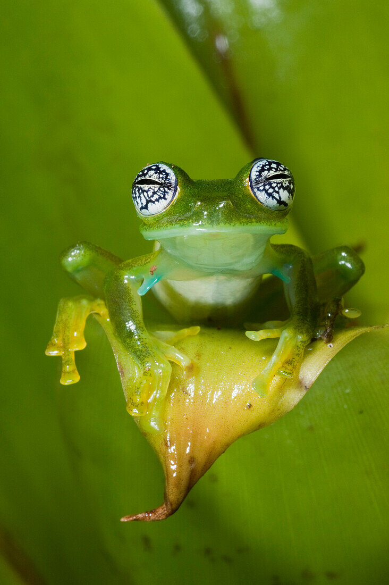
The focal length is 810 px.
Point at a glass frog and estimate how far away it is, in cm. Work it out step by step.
Position in the image: (203, 277)
Opposite edges: (53, 333), (346, 247)
Size in pixels = √((346 − 53)² + (333 − 247)²) = 305 px
Physical size ≈ 2.1 cm
Depth = focal length × physical size ÷ size in pixels = 810 × 2.1 ÷ 305 = 5.6 cm
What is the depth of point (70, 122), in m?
0.06
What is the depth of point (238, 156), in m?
0.07
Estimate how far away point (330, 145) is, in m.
0.07
